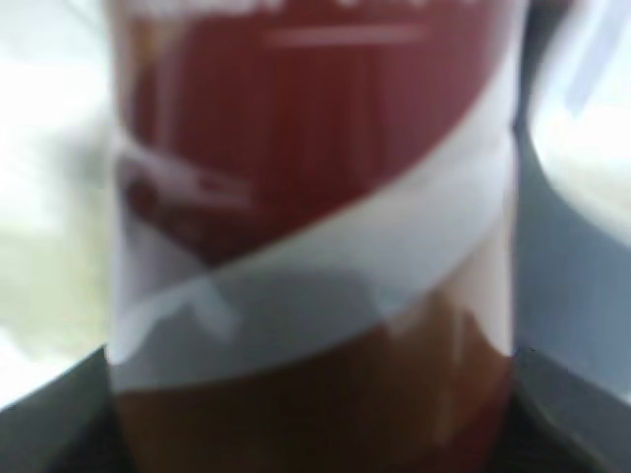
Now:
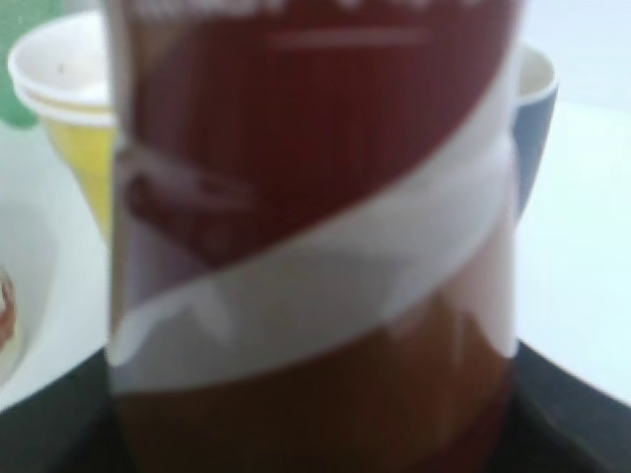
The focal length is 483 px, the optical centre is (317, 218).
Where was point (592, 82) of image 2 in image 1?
out of view
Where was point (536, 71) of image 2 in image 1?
out of view
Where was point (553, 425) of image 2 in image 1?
on the gripper
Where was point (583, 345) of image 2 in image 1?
out of view
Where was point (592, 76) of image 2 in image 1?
out of view
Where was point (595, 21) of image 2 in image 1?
out of view
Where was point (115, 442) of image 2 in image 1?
on the gripper
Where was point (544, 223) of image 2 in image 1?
out of view
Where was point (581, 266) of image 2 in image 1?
out of view
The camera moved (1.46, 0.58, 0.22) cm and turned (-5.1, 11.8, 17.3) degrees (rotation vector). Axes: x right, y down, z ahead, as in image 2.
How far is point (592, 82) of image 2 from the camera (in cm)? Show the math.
Same point in image 1: out of view, so can't triangulate
Depth: about 32.5 cm
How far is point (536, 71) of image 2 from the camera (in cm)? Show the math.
Same point in image 1: out of view, so can't triangulate
Depth: about 19.3 cm
